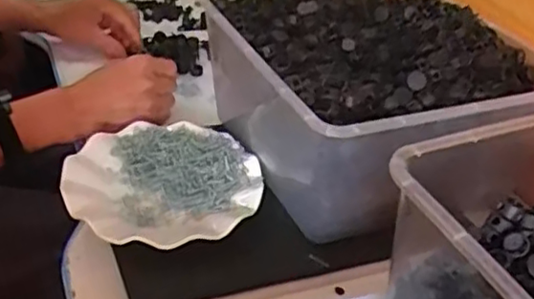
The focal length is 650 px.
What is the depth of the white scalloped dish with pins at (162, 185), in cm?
62.1
